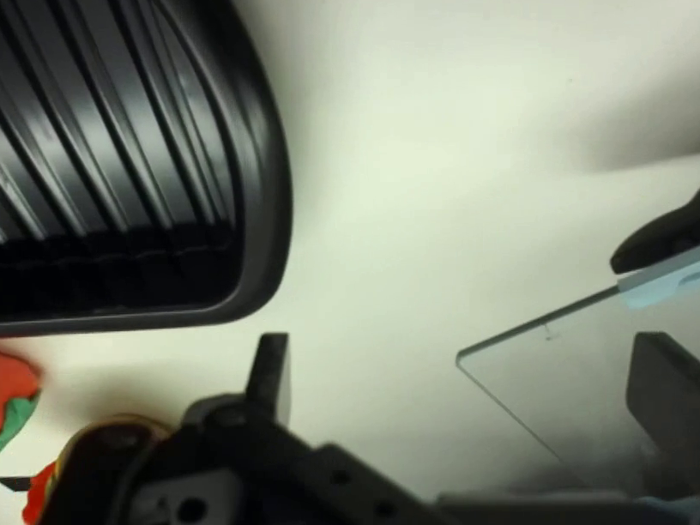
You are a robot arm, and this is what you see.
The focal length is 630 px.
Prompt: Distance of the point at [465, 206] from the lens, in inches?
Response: 8.4 in or so.

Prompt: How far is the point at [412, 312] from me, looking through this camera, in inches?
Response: Approximately 9.9 in.

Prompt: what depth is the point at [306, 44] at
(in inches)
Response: 7.1 in from the camera.

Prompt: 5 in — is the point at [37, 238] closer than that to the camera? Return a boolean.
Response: False

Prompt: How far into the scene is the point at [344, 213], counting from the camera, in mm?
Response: Close to 222 mm.

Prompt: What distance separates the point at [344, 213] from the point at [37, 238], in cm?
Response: About 12.2 cm apart.

